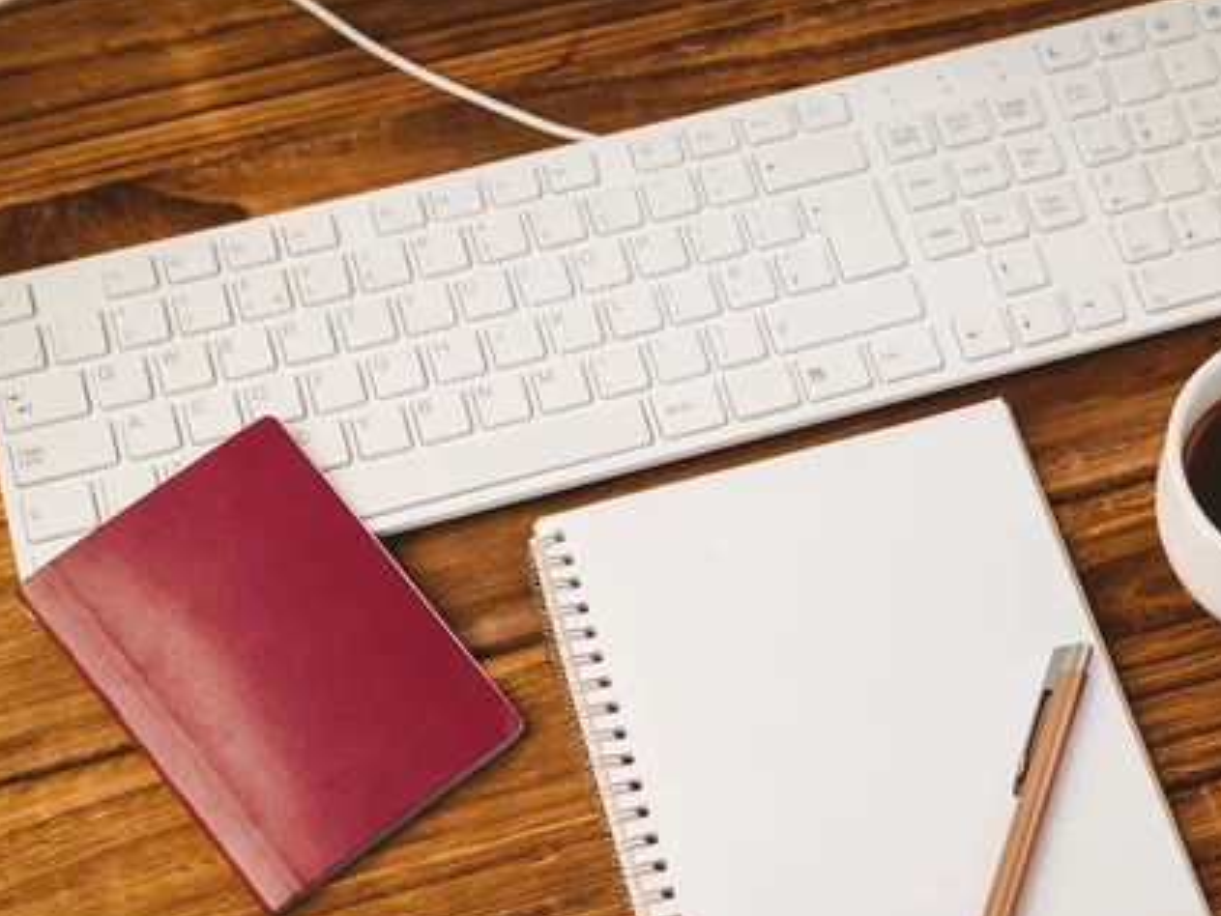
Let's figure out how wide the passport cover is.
About 9.1 cm.
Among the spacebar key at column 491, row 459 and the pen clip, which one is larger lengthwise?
In real life, the spacebar key.
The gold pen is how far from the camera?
Looks like 72.3 cm.
